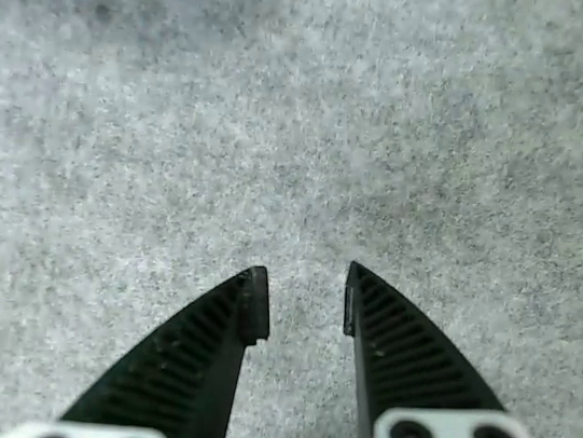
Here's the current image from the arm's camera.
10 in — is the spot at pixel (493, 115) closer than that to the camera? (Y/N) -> Y
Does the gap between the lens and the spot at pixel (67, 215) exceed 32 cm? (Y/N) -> N
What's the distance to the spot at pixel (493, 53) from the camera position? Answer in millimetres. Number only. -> 154
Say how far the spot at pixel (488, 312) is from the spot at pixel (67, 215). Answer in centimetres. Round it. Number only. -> 15
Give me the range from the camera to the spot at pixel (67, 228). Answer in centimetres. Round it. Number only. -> 17
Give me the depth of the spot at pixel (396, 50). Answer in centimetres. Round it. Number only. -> 15
